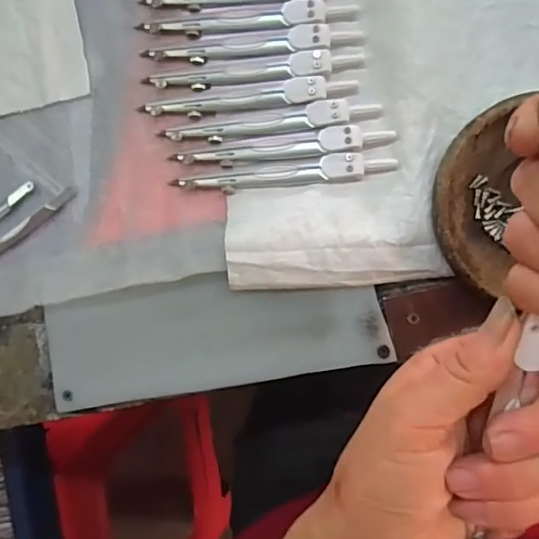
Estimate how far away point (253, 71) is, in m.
0.315
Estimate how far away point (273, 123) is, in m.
0.314
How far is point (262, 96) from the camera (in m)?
0.315
